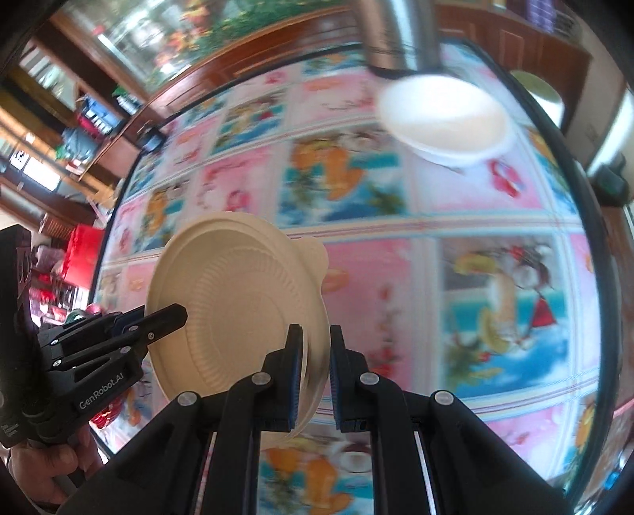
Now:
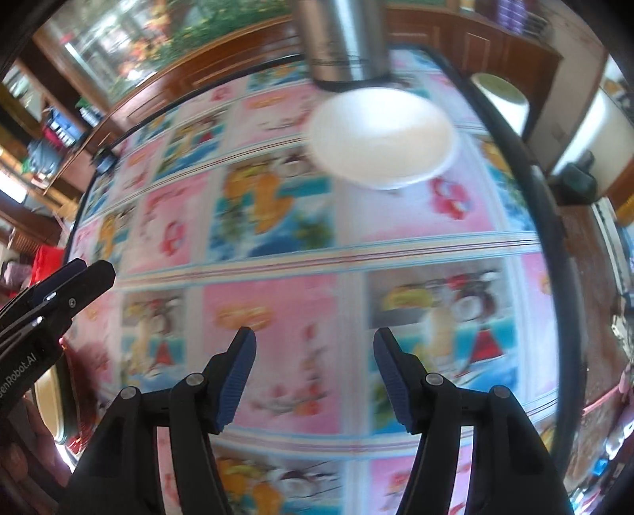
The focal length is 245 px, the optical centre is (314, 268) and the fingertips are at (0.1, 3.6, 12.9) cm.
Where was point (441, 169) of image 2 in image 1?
[499, 151]
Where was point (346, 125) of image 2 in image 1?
[410, 107]
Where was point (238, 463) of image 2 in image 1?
[294, 435]
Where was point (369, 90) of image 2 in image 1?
[429, 76]
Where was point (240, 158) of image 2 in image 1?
[305, 133]
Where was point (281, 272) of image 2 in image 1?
[355, 235]
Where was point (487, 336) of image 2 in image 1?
[543, 305]
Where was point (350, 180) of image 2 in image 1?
[419, 155]
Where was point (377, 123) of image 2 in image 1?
[442, 106]
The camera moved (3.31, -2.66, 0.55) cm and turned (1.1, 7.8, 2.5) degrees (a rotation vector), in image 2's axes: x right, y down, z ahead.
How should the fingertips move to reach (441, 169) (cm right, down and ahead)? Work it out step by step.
Same point in image 1: (499, 151)
Lens distortion: too large to triangulate
Depth: about 14.7 cm
Right of the camera: about 9.0 cm
Down from the camera: about -7.1 cm
Offset = (right, down, depth) - fingertips = (9.0, -7.1, 14.7) - (0.1, 3.6, 12.9) = (8.9, -10.7, 1.8) cm
Between the fingers? no
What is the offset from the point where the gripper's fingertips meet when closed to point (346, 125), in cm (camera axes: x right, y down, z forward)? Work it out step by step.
Same point in image 1: (410, 107)
Lens distortion: too large to triangulate
Depth: about 20.6 cm
Right of the camera: about 3.0 cm
Down from the camera: about -13.8 cm
Offset = (right, down, depth) - fingertips = (3.0, -13.8, 20.6) - (0.1, 3.6, 12.9) = (2.9, -17.4, 7.7) cm
Between the fingers? no
